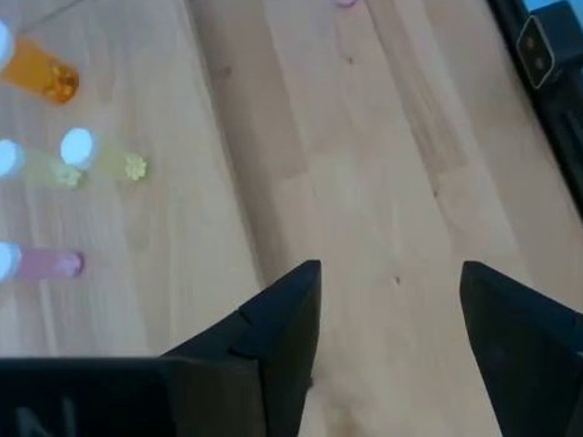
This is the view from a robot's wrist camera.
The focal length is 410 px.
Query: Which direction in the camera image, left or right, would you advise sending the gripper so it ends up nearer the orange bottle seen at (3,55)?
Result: Left.
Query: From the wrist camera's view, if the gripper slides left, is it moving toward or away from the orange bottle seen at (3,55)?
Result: Toward.
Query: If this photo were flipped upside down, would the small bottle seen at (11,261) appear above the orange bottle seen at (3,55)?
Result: Yes.
